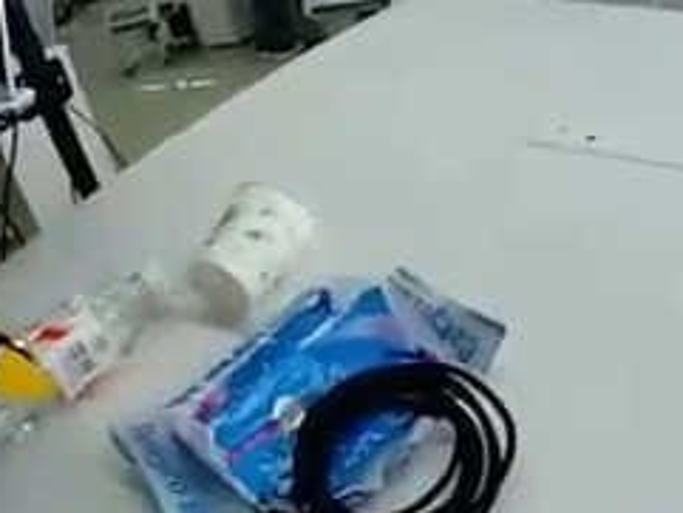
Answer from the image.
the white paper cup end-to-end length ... 10.0 cm
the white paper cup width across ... 5.8 cm
